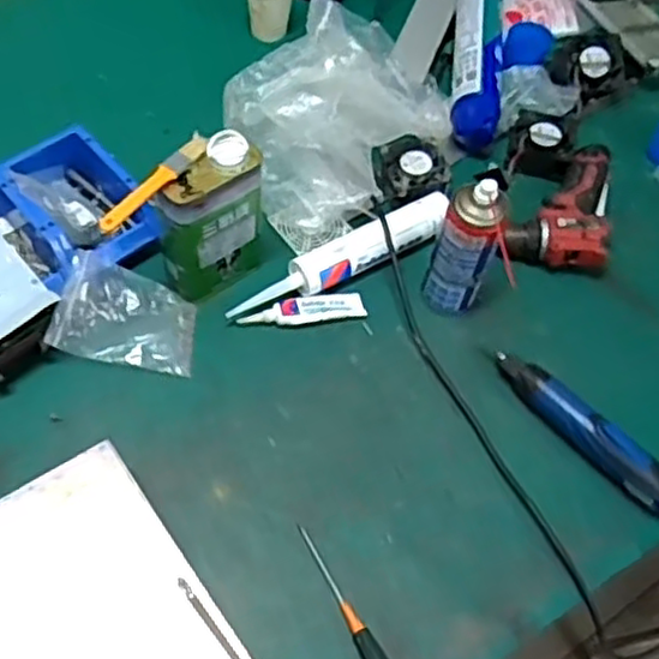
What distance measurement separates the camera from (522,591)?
2.657 ft

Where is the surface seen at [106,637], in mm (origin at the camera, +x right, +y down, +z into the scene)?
(-199, 276, 673)

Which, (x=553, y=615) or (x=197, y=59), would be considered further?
(x=197, y=59)

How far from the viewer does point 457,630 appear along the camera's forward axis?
781 millimetres

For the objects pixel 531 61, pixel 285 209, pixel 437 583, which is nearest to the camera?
pixel 437 583

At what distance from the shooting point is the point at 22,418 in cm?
86.5

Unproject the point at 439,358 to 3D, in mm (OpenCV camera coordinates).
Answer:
(126, 36, 948)

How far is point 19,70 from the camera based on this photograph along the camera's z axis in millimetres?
1194

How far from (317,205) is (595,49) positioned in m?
0.472

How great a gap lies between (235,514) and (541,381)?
373 millimetres

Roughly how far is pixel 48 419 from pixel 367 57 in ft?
2.153

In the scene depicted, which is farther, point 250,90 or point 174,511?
point 250,90

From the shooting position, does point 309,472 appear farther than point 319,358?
No

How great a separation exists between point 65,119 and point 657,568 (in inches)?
53.30

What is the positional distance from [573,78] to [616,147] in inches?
4.42

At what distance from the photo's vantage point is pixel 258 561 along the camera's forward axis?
804 mm

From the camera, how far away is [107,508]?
73.2 centimetres

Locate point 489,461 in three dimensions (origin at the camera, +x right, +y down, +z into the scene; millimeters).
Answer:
(173, 147, 887)

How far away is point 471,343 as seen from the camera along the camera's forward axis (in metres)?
0.970

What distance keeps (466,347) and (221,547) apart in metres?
0.376

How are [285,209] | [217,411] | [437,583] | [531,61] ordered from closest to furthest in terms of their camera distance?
1. [437,583]
2. [217,411]
3. [285,209]
4. [531,61]

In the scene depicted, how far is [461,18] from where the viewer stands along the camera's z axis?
1.206 m

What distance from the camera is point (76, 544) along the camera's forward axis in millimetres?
714
